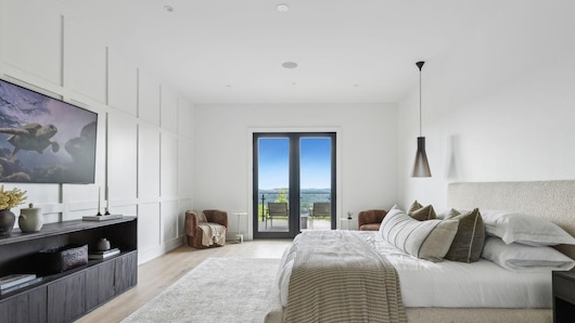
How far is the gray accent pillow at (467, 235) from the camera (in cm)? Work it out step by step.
Edge pixels: (474, 208), (474, 262)
Real size ≈ 36.8 cm
Size in pixels = 262 − 208 = 54 px
Focal length ≈ 330 px
Distance from the camera = focal length × real size / size in pixels = 330 × 36.8 / 54 = 224.9 cm
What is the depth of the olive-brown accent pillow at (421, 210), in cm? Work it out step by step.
Edge pixels: (409, 209), (436, 215)
Real size ≈ 26.3 cm
Size in pixels = √((436 − 409)² + (215 − 209)²) = 28 px
Distance from the camera = focal length × real size / size in pixels = 330 × 26.3 / 28 = 310.0 cm
